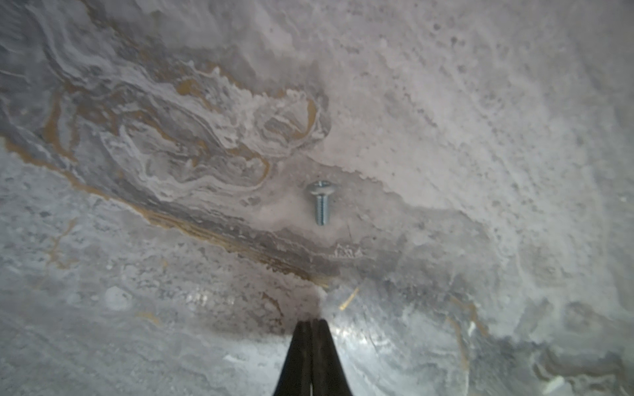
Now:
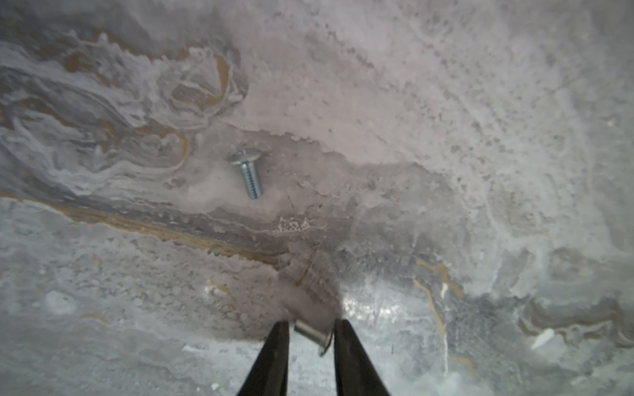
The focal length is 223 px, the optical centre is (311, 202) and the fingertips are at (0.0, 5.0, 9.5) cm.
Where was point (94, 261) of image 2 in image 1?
[160, 263]
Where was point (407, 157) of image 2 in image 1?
[454, 205]
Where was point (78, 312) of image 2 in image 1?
[133, 310]
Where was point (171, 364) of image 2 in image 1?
[209, 372]
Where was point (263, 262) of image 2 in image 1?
[315, 282]
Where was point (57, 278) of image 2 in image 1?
[122, 274]
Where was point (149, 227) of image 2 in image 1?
[219, 238]
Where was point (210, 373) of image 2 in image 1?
[245, 385]
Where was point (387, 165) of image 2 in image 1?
[436, 209]
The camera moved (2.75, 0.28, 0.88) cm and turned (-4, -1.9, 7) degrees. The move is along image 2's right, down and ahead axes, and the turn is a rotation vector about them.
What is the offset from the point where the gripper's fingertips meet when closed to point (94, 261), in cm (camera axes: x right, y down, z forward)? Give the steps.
Same point in image 1: (160, 263)
Lens distortion: small
With the camera's turn undone = (160, 263) rotated by (4, 1.9, -7) degrees = (180, 262)
Parallax in x = 180 - 94 = 86 px
Pixels from centre = 180 - 311 = -131 px
Depth = (focal length × move right - pixels from centre × move ahead) / parallax = (223 × 2.75 - (-131) × 0.88) / 86 = (613.25 - (-115.28)) / 86 = 728.53 / 86 = 8.5 cm
Right of the camera ≈ -8.3 cm
Down from the camera ≈ 2.1 cm
From the fingertips = (right, down, depth) - fingertips = (-8.3, 2.1, 8.5) - (0.0, 5.0, 9.5) = (-8.3, -2.9, -1.0) cm
Between the fingers? no
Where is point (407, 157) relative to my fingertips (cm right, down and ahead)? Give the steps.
Same point in image 1: (454, 205)
Lens distortion: small
With the camera's turn undone = (454, 205) rotated by (4, 1.9, -7) degrees = (464, 171)
Parallax in x = 464 - 407 = 57 px
Pixels from centre = 464 - 311 = 153 px
Depth = (focal length × move right - pixels from centre × move ahead) / parallax = (223 × 2.75 - 153 × 0.88) / 57 = (613.25 - 134.64) / 57 = 478.61 / 57 = 8.4 cm
Right of the camera = (x - centre x) × depth / focal length = (407 - 311) × 8.4 / 223 = 3.6 cm
Down from the camera = (y - centre y) × depth / focal length = (157 - 202) × 8.4 / 223 = -1.7 cm
From the fingertips = (right, down, depth) - fingertips = (3.6, -1.7, 8.4) - (0.0, 5.0, 9.5) = (3.6, -6.7, -1.1) cm
Between the fingers? no
